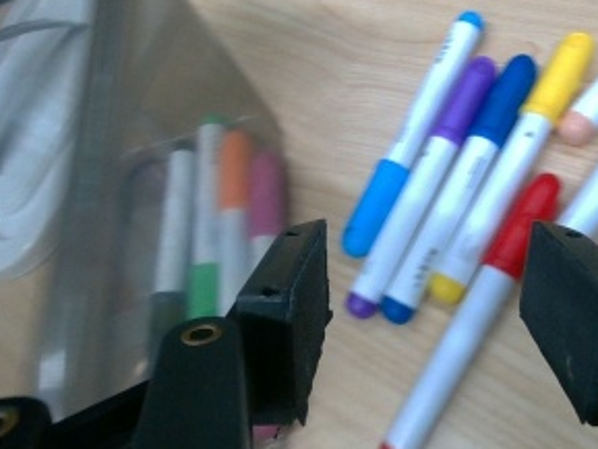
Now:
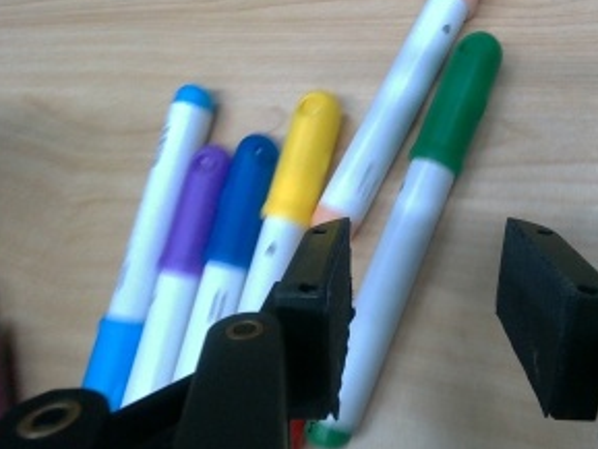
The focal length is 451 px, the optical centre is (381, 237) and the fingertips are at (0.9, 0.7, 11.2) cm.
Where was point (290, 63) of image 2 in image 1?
[548, 11]
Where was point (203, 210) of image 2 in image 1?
[473, 99]
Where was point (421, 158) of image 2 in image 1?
out of view
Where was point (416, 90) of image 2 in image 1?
out of view
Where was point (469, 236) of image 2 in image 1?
out of view
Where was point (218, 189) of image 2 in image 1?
[488, 87]
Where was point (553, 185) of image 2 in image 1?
out of view
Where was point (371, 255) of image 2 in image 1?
out of view
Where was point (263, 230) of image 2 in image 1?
[519, 122]
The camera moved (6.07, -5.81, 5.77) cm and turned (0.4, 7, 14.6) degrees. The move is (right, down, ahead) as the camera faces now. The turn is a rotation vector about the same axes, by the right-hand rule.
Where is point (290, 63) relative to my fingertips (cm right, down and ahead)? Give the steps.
In image 1: (548, 11)
Lens distortion: small
With the camera's turn undone = (548, 11) rotated by (-0.4, -7, -14.6) degrees = (429, -5)
Shift in x = 429 − 290 = 139 px
Pixels from centre = 429 − 381 = 48 px
Depth = (focal length × move right − pixels from centre × move ahead) ÷ shift = (451 × 6.07 − 48 × 5.77) ÷ 139 = (2737.57 − 276.96) ÷ 139 = 2460.61 ÷ 139 = 17.7 cm
Right of the camera = (x − centre x) × depth ÷ focal length = (290 − 381) × 17.7 ÷ 451 = -3.6 cm
Down from the camera = (y − centre y) × depth ÷ focal length = (63 − 237) × 17.7 ÷ 451 = -6.8 cm
Offset = (right, down, depth) − fingertips = (-3.6, -6.8, 17.7) − (0.9, 0.7, 11.2) = (-4.5, -7.5, 6.5) cm
Between the fingers? no
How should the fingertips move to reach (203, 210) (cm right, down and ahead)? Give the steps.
In image 1: (473, 99)
Lens distortion: small
With the camera's turn undone = (473, 99) rotated by (-0.4, -7, -14.6) degrees = (381, 93)
Shift in x = 381 − 203 = 178 px
Pixels from centre = 381 − 381 = 0 px
Depth = (focal length × move right − pixels from centre × move ahead) ÷ shift = (451 × 6.07 − 0 × 5.77) ÷ 178 = (2737.57 − 0) ÷ 178 = 2737.57 ÷ 178 = 15.4 cm
Right of the camera = (x − centre x) × depth ÷ focal length = (203 − 381) × 15.4 ÷ 451 = -6.1 cm
Down from the camera = (y − centre y) × depth ÷ focal length = (210 − 237) × 15.4 ÷ 451 = -0.9 cm
Offset = (right, down, depth) − fingertips = (-6.1, -0.9, 15.4) − (0.9, 0.7, 11.2) = (-7.0, -1.6, 4.2) cm
Between the fingers? no
